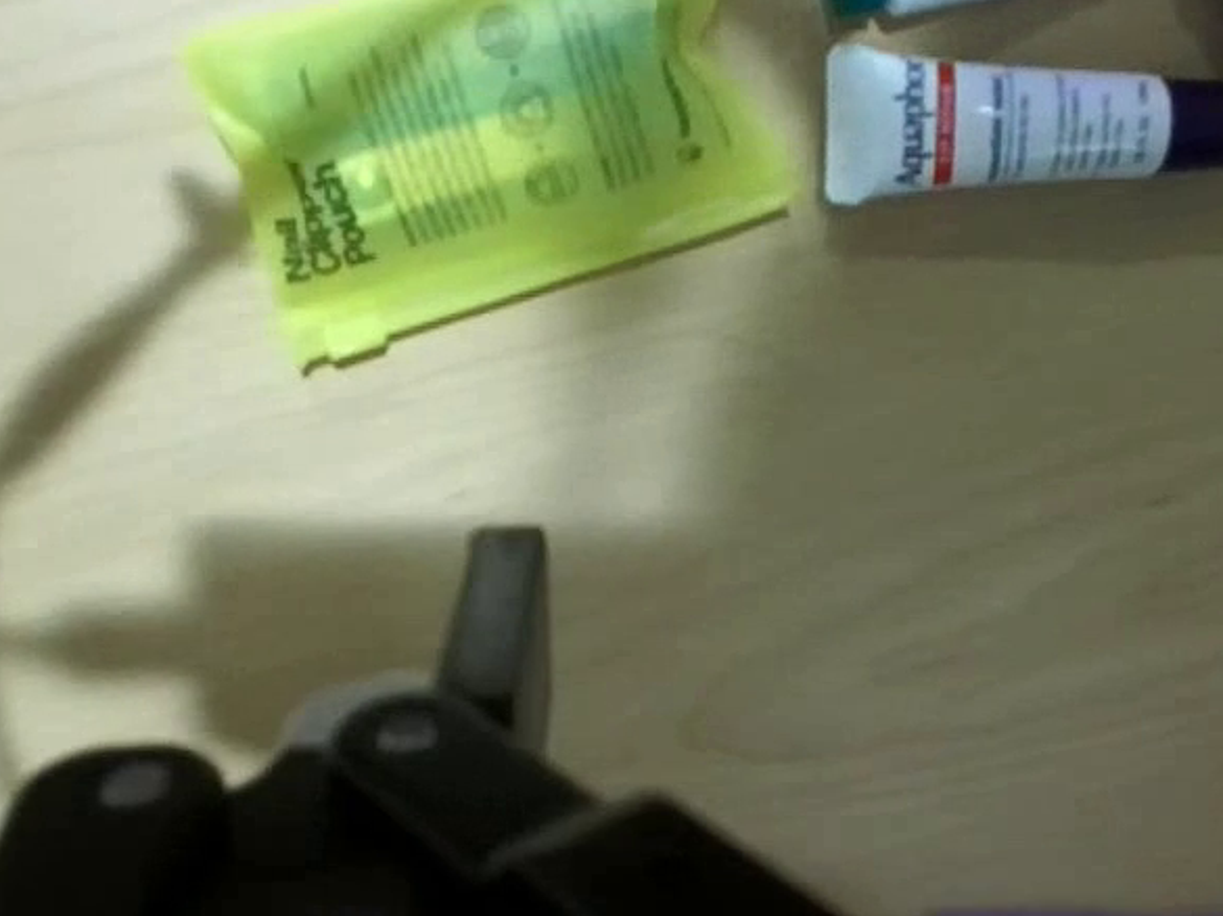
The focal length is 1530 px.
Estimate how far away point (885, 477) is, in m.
0.31
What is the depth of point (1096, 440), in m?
0.32
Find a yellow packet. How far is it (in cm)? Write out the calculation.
Position in the image: (492, 130)
Edges: (246, 205), (711, 60)
Span in pixels = √((711 - 246)² + (205 - 60)²) = 487 px
True span ≈ 8.8 cm
Distance = focal length × true span / span in pixels = 1530 × 8.8 / 487 = 27.6 cm
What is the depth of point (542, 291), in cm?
29.6
